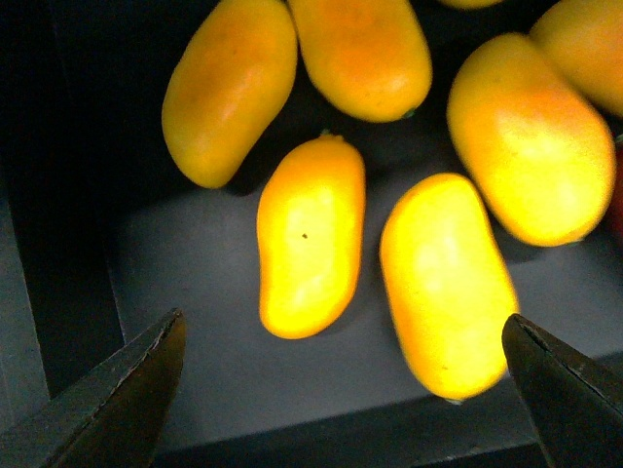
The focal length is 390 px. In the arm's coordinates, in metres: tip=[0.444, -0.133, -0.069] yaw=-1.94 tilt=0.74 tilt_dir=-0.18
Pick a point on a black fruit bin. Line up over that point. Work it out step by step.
Black fruit bin: pixel (113, 241)
Where the gripper would land: (362, 321)
Offset right in the image ≈ -0.169 m
Offset up in the image ≈ 0.051 m
Image right, in the arm's axes = (cos(yaw), sin(yaw)) = (cos(-1.94), sin(-1.94)) = (-0.361, -0.933)
Image up, in the arm's axes = (-sin(yaw), cos(yaw)) = (0.933, -0.361)
Move = offset right · image right + offset up · image up = -0.169 · (-0.361, -0.933) + 0.051 · (0.933, -0.361) = (0.109, 0.139) m
Target = tip + move = (0.444, -0.133) + (0.109, 0.139) = (0.553, 0.006) m
Length of the move = √(0.109² + 0.139²) = 0.177 m
Lined up before moving (within 0.02 m)? 0.177 ≥ 0.02, so no
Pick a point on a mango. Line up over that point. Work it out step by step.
Mango: pixel (232, 78)
Where the gripper would land: (362, 321)
Offset right in the image ≈ -0.066 m
Offset up in the image ≈ 0.128 m
Image right, in the arm's axes = (cos(yaw), sin(yaw)) = (cos(-1.94), sin(-1.94)) = (-0.361, -0.933)
Image up, in the arm's axes = (-sin(yaw), cos(yaw)) = (0.933, -0.361)
Move = offset right · image right + offset up · image up = -0.066 · (-0.361, -0.933) + 0.128 · (0.933, -0.361) = (0.143, 0.015) m
Target = tip + move = (0.444, -0.133) + (0.143, 0.015) = (0.587, -0.118) m
Length of the move = √(0.143² + 0.015²) = 0.144 m
Lined up before moving (within 0.02 m)? 0.144 ≥ 0.02, so no
